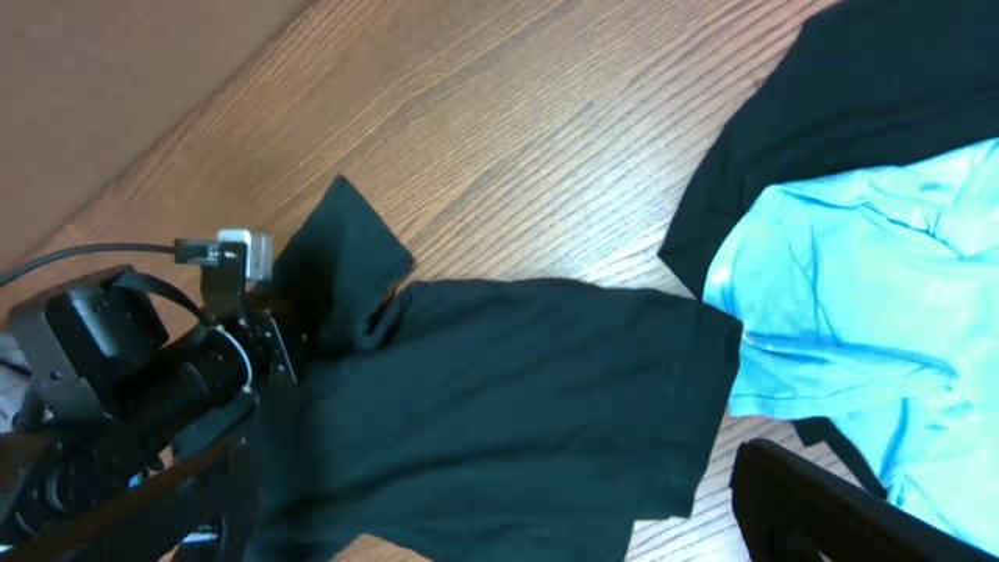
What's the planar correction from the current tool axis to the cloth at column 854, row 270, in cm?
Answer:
Right 25.2 centimetres, then down 7.1 centimetres.
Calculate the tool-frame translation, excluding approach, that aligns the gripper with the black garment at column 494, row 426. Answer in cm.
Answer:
Left 0.3 centimetres, then down 24.0 centimetres.
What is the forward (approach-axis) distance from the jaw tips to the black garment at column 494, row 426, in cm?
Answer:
28.8 centimetres.
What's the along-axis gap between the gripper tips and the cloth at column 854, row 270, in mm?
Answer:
255 millimetres.
